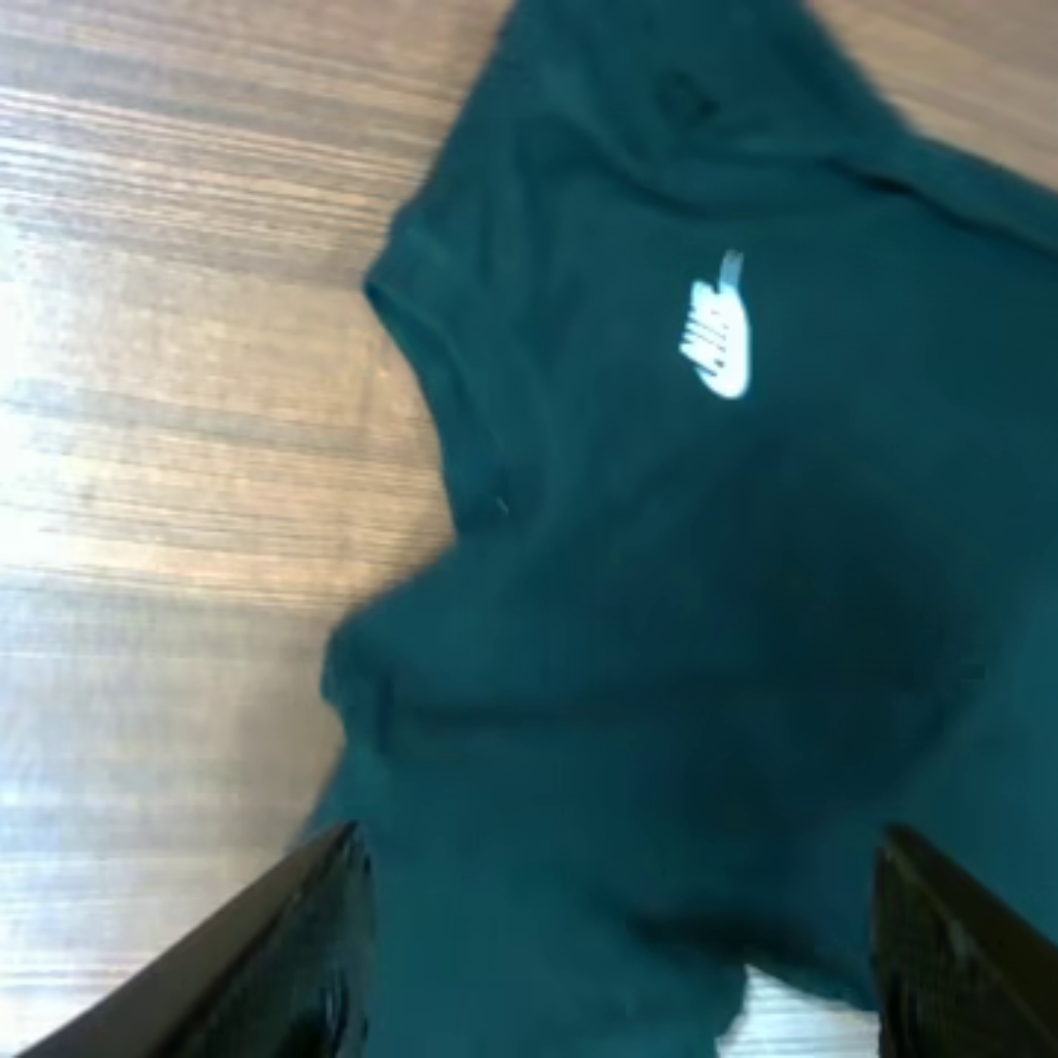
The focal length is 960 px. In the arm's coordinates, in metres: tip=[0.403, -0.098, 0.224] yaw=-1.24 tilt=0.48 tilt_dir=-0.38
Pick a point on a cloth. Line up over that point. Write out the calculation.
Cloth: at (941, 486)
Going straight down, the gripper lands at: (394, 566)
Error right in the image: about 0.212 m
Error up in the image: about 0.024 m
Image right, in the arm's axes = (cos(yaw), sin(yaw)) = (cos(-1.24), sin(-1.24)) = (0.325, -0.946)
Image up, in the arm's axes = (-sin(yaw), cos(yaw)) = (0.946, 0.325)
Move = error right * image right + error up * image up = 0.212 * (0.325, -0.946) + 0.024 * (0.946, 0.325) = (0.092, -0.193) m
Target = tip + move = (0.403, -0.098) + (0.092, -0.193) = (0.495, -0.291) m
Length of the move = sqrt(0.092^2 + (-0.193)^2) = 0.214 m
Lined up before the move (within 0.02 m)? 0.214 >= 0.02, so no
